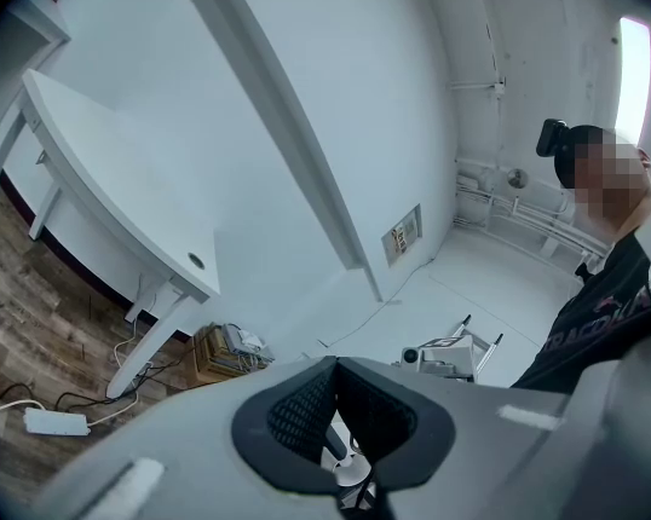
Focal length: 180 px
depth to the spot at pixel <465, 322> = 1.5 metres
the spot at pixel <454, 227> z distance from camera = 2.3 metres
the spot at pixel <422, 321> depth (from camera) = 1.7 metres
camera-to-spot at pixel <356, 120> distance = 0.9 metres
